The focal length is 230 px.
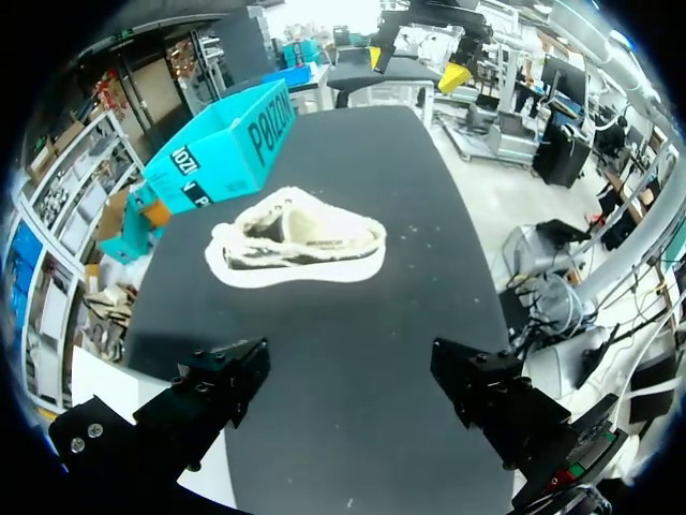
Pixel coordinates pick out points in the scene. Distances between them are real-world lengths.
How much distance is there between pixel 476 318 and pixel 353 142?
0.46 meters

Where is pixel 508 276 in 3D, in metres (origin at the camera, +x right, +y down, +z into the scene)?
(0.772, 0.052, 0.936)

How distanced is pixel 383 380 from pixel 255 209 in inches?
10.25

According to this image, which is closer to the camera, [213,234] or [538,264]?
[213,234]

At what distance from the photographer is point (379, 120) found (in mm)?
547

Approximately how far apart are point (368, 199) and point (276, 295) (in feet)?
0.71

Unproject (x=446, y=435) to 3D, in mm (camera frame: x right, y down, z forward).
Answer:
(104, 189, 185)

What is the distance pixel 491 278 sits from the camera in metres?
0.28

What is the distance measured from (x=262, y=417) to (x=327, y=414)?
3.28 inches

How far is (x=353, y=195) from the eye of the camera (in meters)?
0.38

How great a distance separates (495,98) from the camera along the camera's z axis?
146.5cm

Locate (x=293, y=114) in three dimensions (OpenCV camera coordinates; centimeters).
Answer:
(-19.3, -48.8, 59.2)

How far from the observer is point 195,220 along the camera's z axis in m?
0.41

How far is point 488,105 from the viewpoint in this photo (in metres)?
1.58

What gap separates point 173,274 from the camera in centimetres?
34.3

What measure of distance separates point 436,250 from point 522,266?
32.54 inches

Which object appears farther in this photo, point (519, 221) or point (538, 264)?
point (519, 221)

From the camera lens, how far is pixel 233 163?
1.151 feet

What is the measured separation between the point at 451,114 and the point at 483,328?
110.05 inches

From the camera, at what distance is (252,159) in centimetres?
37.6

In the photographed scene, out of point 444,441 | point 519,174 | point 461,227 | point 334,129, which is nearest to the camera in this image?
point 444,441

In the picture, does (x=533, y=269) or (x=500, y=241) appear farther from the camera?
(x=500, y=241)

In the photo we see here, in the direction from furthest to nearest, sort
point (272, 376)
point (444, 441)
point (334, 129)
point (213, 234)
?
point (334, 129) > point (213, 234) > point (272, 376) > point (444, 441)
